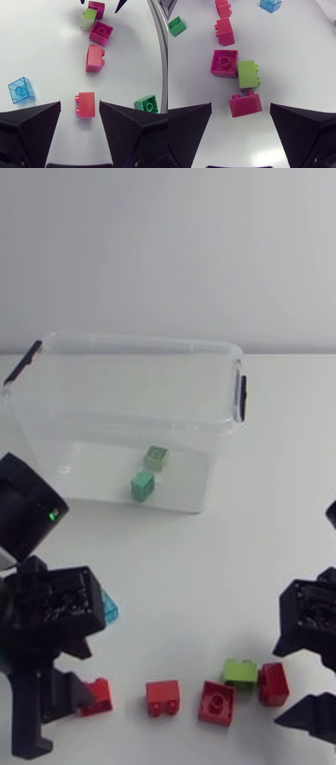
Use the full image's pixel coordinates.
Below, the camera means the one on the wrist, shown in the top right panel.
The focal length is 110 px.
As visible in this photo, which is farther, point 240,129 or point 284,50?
point 284,50

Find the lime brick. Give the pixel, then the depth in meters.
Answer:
(248, 73), 0.116 meters

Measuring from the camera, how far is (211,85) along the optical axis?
142 mm

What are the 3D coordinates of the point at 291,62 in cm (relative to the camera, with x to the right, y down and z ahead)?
(6.1, -3.2, 15.6)

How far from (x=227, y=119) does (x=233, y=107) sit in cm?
3.7

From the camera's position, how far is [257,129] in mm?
132

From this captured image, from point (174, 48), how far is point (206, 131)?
0.518 ft

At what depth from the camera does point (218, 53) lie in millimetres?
134

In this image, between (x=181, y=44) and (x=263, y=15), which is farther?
(x=263, y=15)

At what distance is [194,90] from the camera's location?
0.456ft

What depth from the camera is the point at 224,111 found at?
0.14 meters

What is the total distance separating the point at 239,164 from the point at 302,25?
0.27 m

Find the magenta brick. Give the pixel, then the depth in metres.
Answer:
[245,103], 0.109 metres

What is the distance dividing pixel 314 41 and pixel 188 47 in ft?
0.78

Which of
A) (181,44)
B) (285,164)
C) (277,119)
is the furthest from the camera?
(181,44)

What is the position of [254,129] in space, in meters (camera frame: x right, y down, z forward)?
(0.004, 0.061, 0.132)

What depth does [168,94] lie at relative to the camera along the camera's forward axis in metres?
0.13

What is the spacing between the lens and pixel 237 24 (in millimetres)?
169

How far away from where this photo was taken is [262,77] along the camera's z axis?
0.15 m
